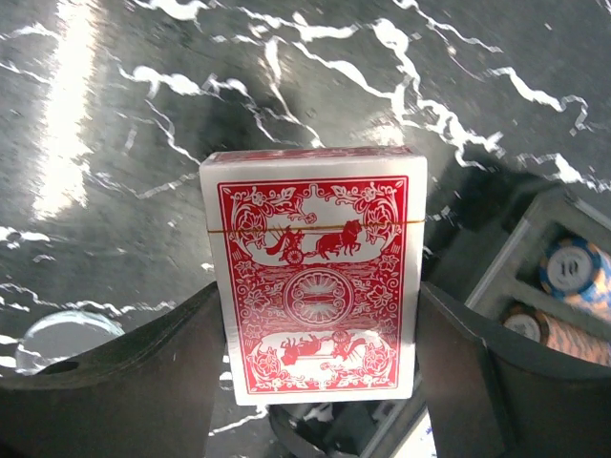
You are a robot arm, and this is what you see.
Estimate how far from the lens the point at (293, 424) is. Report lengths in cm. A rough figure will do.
I'd estimate 29 cm.
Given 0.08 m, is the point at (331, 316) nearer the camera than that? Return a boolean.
false
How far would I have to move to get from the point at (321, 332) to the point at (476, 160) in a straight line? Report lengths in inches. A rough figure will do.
7 in or so.
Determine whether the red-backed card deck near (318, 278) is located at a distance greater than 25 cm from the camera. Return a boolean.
false
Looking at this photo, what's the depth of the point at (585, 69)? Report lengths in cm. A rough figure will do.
That's 25 cm.
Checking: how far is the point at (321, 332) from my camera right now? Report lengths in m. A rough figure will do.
Somewhere near 0.14 m.
